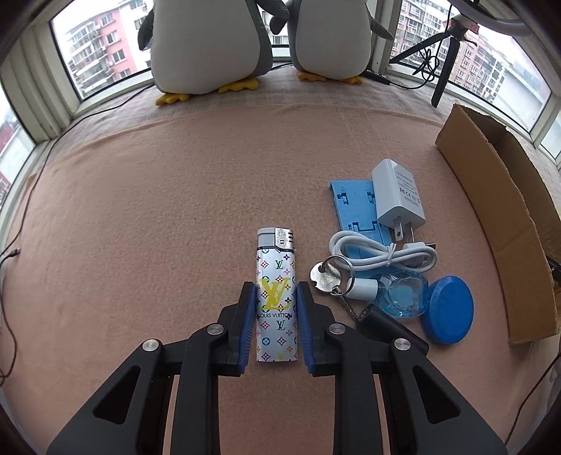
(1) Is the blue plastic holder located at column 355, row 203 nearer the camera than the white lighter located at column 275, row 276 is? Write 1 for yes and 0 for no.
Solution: 0
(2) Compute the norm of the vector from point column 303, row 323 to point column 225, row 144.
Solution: 16.5 centimeters
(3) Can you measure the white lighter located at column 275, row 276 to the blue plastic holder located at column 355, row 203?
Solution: 7.7 centimeters
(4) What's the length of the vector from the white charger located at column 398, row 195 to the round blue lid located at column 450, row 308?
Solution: 8.4 centimeters
